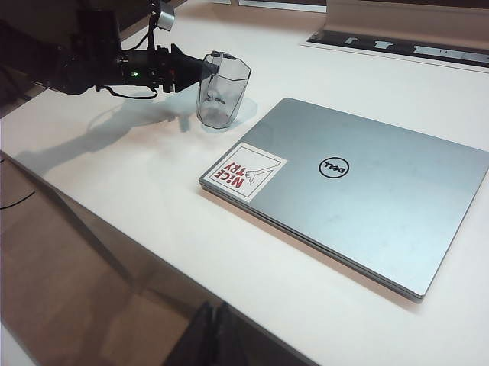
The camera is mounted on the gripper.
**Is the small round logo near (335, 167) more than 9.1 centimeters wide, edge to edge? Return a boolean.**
False

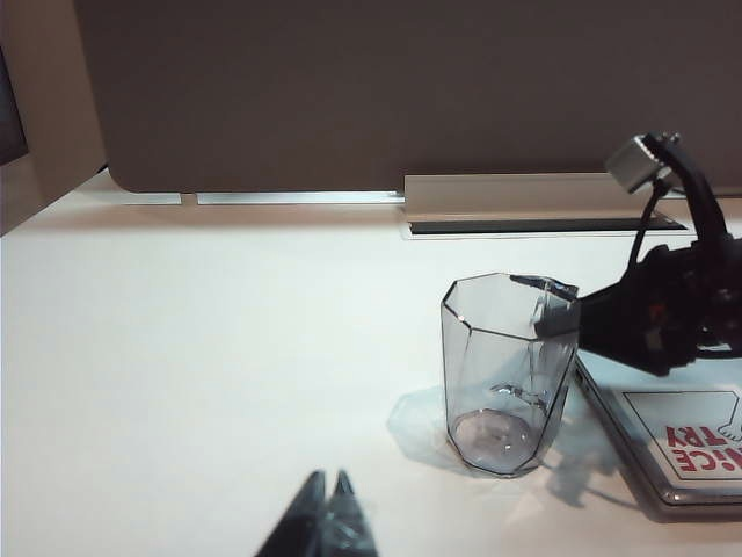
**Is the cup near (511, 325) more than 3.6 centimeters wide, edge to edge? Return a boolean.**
True

